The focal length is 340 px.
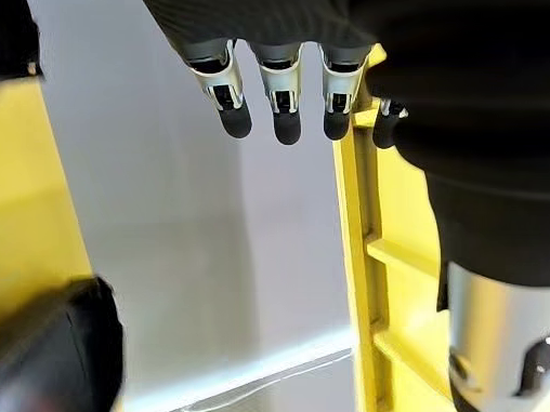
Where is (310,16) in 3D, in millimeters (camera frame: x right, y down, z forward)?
(8, -41, 76)

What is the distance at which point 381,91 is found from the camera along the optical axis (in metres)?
0.065

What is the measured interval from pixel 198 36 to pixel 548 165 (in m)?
0.086

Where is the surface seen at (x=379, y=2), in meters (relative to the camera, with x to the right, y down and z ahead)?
(0.017, -0.033, 0.055)

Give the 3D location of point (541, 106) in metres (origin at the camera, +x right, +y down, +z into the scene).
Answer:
(0.037, -0.014, 0.045)

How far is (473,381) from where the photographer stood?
2.55 inches

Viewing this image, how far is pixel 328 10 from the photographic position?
6.9 centimetres

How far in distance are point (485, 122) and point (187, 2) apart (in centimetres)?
6.8

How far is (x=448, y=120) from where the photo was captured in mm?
56

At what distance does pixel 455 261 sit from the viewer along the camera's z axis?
6.2 cm

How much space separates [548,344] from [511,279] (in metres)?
0.015

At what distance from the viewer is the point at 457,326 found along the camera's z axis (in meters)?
0.065

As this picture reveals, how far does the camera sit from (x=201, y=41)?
3.94 inches

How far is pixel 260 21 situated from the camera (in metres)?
0.082

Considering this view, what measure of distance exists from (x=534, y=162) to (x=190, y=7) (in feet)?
0.255

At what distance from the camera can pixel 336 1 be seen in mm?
63

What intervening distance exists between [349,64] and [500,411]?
12.6cm
